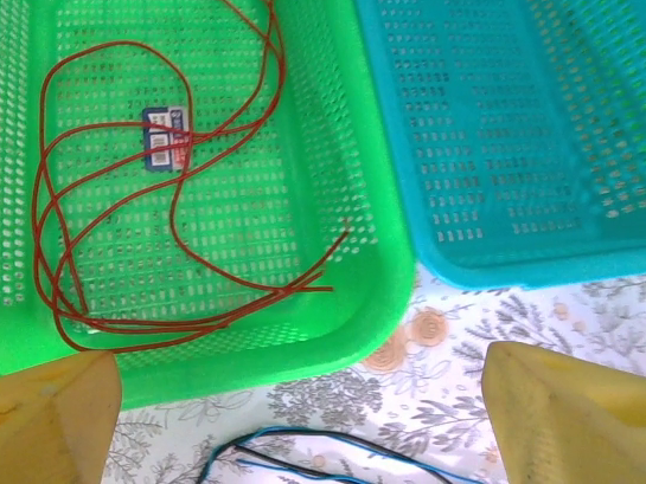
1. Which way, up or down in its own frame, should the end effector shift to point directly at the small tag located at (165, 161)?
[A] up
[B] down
[B]
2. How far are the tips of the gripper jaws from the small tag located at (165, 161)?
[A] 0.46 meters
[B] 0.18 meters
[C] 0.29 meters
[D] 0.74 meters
[C]
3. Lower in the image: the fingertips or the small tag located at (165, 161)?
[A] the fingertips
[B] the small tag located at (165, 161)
[A]
